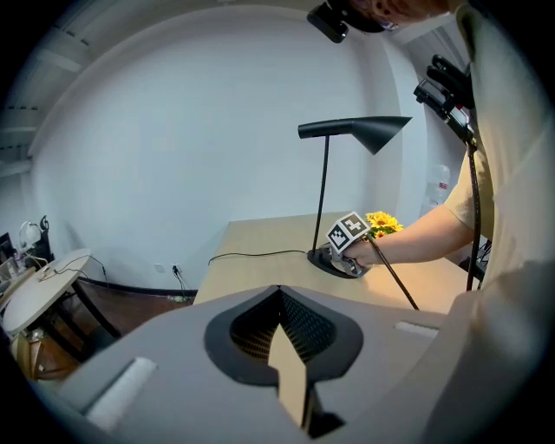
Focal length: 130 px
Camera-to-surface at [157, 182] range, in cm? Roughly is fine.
68
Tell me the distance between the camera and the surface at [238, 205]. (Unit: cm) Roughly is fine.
85
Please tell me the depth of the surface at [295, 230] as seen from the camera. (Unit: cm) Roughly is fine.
71
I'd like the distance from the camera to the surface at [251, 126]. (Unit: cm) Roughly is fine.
70
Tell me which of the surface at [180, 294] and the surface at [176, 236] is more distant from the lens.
surface at [180, 294]
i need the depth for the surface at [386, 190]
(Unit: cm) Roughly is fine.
89
